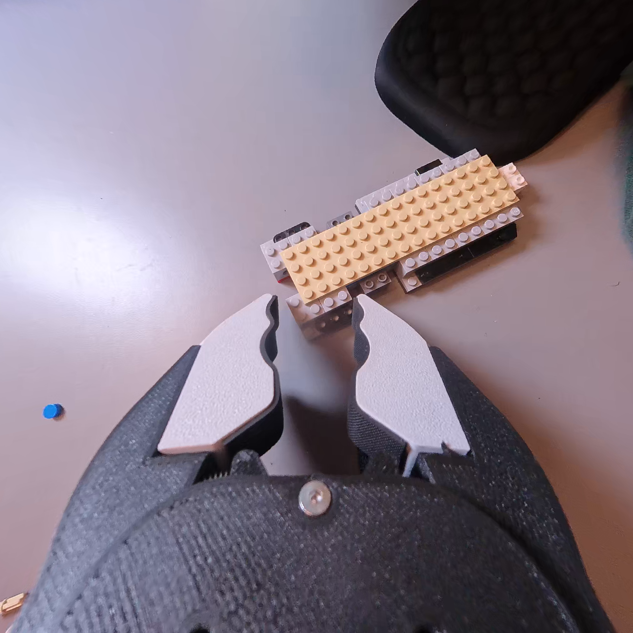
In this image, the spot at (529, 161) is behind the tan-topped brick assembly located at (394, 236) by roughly 2.8 centimeters.
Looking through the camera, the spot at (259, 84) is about 18.9 centimeters away.
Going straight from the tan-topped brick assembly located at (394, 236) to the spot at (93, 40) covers 27.9 centimeters.
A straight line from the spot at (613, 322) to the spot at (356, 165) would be 17.4 centimeters long.
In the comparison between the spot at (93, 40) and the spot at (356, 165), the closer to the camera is the spot at (356, 165).
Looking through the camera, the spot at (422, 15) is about 17.0 centimeters away.
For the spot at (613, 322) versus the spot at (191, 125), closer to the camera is the spot at (613, 322).
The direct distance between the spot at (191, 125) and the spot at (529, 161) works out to 22.6 centimeters.
